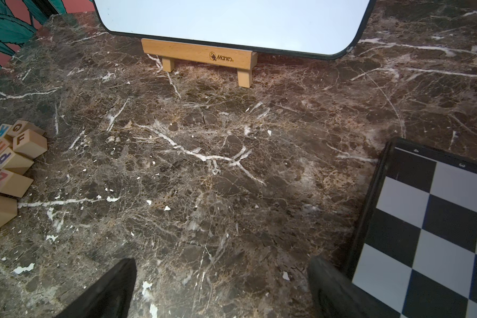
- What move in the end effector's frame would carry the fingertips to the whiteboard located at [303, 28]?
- It's 97 millimetres to the right, 127 millimetres up and 191 millimetres forward.
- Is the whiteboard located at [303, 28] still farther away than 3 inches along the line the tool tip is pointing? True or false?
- true
